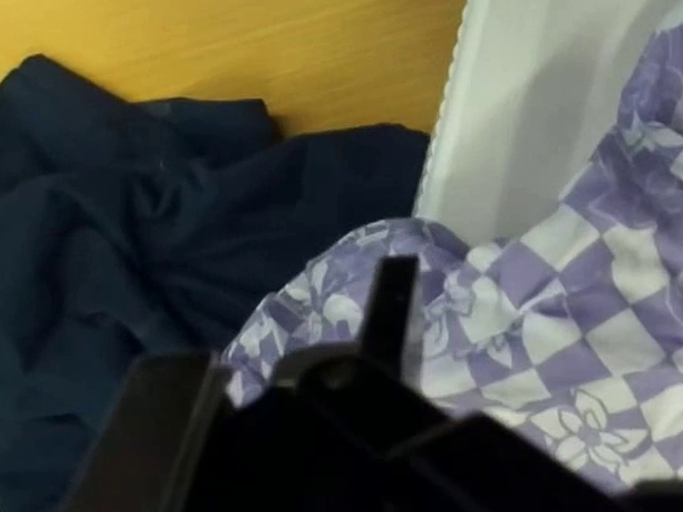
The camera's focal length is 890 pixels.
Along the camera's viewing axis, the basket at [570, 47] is 0.257 metres out.
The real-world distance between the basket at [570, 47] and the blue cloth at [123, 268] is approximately 0.227 metres.
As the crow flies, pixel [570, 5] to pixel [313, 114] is 0.203 metres.
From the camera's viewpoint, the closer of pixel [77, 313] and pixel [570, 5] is pixel [570, 5].
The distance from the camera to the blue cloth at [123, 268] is 0.404 metres.
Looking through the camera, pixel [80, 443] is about 0.431 metres away.
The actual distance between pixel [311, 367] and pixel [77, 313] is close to 0.305 metres.
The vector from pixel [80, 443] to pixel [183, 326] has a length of 0.077 metres.
